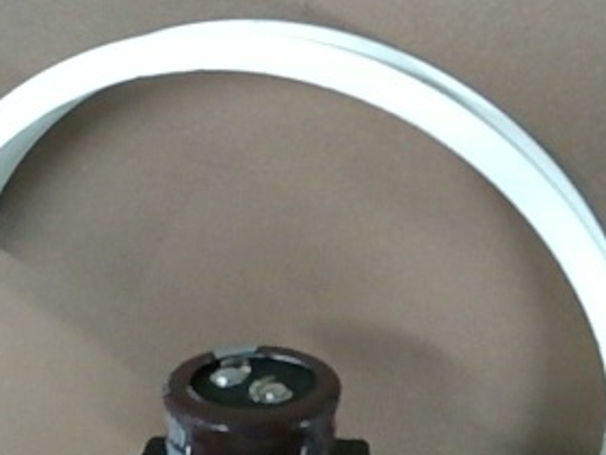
- Need depth of the spot at (x=552, y=386) from the camera. Use a full sentence.
- The range from the camera to the spot at (x=552, y=386) is 17.9 cm.
- Which one is closer to the lens, the spot at (x=459, y=356) or the spot at (x=529, y=11), in this image? Use a full sentence.
- Between the spot at (x=459, y=356) and the spot at (x=529, y=11), the lens is nearest to the spot at (x=529, y=11).
- For this image, determine the depth of the spot at (x=143, y=443). Use a full sentence.
- The scene depth at the spot at (x=143, y=443) is 21.2 cm.
- Any idea how far the spot at (x=552, y=386) is from the spot at (x=475, y=412)? Use a full sentence.
- As the crow flies, the spot at (x=552, y=386) to the spot at (x=475, y=412) is 1.8 cm.
- Depth to the spot at (x=475, y=412), please. Use a full sentence.
- The distance between the camera and the spot at (x=475, y=412) comes out to 18.6 cm.
- How far does the spot at (x=308, y=341) sit from the spot at (x=529, y=11)? Use a full sentence.
- From the spot at (x=529, y=11) to the spot at (x=308, y=341) it is 8.5 cm.
- camera to the spot at (x=451, y=388) distance pls
Use a full sentence.
- Seen from the camera, the spot at (x=451, y=388) lies at a depth of 18.5 cm.
